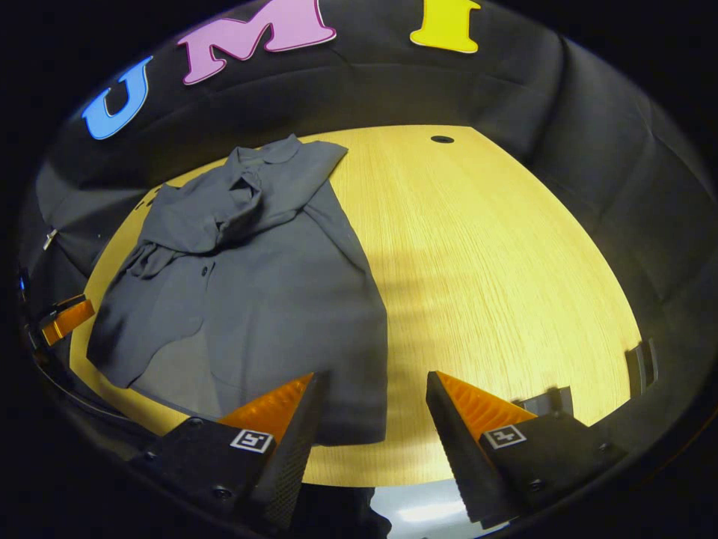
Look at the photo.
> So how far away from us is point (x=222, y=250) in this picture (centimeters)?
around 29.5 centimeters
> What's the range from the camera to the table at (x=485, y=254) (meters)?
around 0.241 meters
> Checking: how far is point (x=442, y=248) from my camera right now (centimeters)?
around 25.4 centimeters
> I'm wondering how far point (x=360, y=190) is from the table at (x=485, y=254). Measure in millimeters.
around 210 millimeters
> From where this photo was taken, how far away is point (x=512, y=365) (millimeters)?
around 162 millimeters
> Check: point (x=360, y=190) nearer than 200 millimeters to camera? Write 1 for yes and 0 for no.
0
